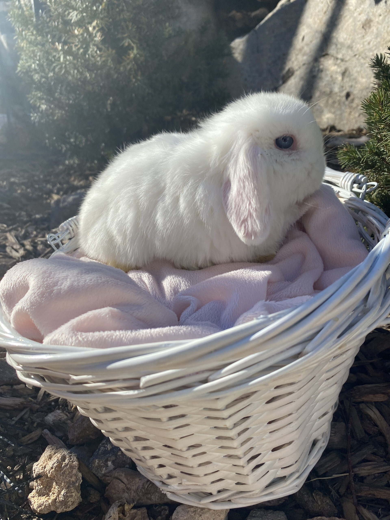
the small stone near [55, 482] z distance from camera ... 459 millimeters.
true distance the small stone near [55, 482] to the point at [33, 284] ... 161 millimeters.
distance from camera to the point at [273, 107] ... 461 millimeters.
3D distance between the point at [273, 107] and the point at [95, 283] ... 191 millimeters.
